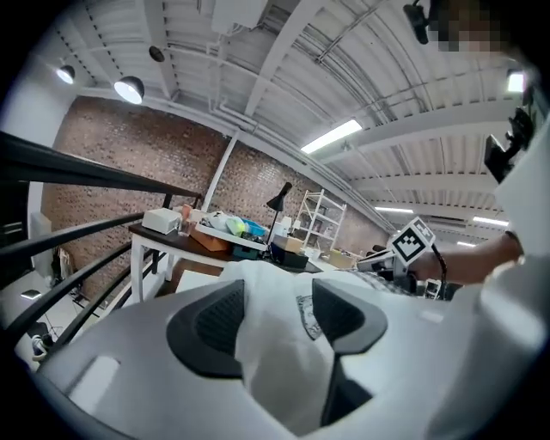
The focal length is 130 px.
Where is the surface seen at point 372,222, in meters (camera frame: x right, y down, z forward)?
(4.073, 0.226, 4.940)

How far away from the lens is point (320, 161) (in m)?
2.842

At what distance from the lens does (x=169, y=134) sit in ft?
6.465

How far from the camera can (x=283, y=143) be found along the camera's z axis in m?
2.581

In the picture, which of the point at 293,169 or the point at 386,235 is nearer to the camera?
the point at 293,169

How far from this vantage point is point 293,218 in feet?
10.968

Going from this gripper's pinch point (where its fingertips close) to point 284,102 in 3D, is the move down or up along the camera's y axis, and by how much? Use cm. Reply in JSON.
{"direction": "up", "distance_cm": 207.1}

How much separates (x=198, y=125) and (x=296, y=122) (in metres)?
2.093

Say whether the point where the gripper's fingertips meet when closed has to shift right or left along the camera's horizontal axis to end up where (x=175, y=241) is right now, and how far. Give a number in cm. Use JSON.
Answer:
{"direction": "left", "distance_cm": 49.8}

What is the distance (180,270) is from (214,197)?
159.9cm

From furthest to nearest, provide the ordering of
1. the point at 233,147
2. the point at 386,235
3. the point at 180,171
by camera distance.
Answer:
the point at 386,235
the point at 233,147
the point at 180,171

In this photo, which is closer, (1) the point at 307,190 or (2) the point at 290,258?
(2) the point at 290,258

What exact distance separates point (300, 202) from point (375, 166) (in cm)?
209.2

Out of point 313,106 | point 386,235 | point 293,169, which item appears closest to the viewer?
point 313,106

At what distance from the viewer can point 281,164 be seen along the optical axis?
3.059 m

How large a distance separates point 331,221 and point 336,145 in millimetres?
1736

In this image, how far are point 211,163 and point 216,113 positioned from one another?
40.64 inches

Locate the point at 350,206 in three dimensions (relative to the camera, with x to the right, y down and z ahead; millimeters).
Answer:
(2498, -360, 4207)

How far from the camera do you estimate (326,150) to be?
265.5cm

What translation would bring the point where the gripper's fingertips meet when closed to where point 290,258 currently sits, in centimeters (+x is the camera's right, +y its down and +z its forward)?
(7.0, 20.8, 69.0)

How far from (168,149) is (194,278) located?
3.051 m

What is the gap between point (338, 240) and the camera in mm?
4116

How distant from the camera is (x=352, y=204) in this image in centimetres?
419.8

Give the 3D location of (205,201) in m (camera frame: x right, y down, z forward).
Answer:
(-1.421, -0.303, 2.342)

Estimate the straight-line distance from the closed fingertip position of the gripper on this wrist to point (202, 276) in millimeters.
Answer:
378

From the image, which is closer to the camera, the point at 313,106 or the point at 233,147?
the point at 313,106

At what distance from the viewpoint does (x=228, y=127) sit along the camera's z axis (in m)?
2.383
